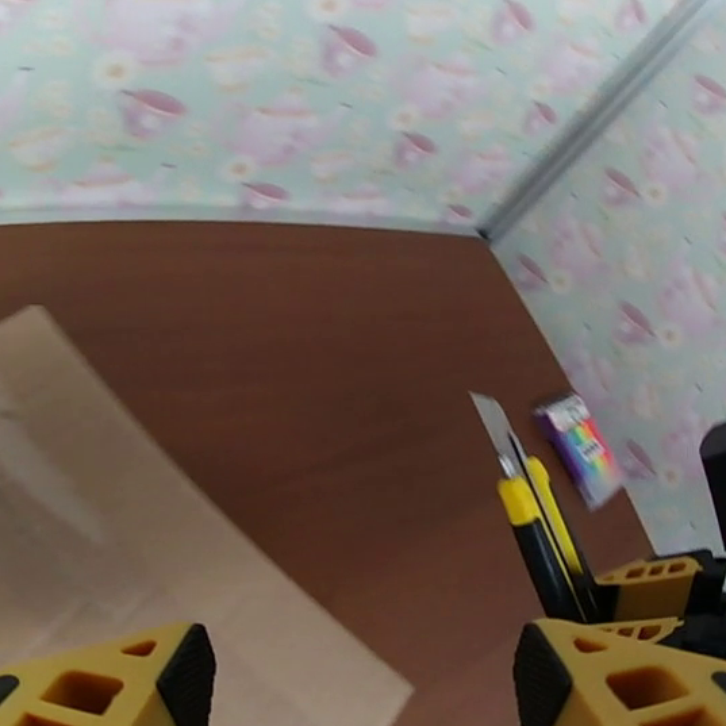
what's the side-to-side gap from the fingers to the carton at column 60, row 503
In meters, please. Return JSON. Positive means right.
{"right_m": -0.116}
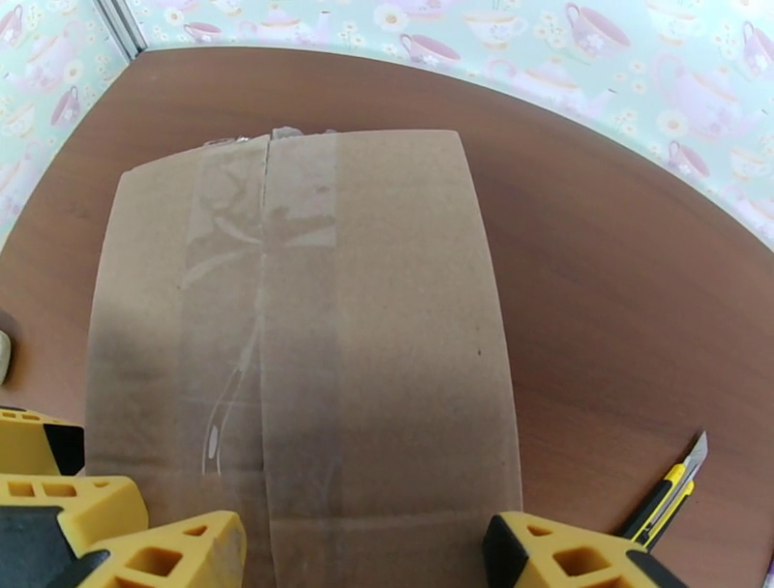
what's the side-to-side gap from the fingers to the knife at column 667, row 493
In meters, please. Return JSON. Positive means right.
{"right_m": 0.216}
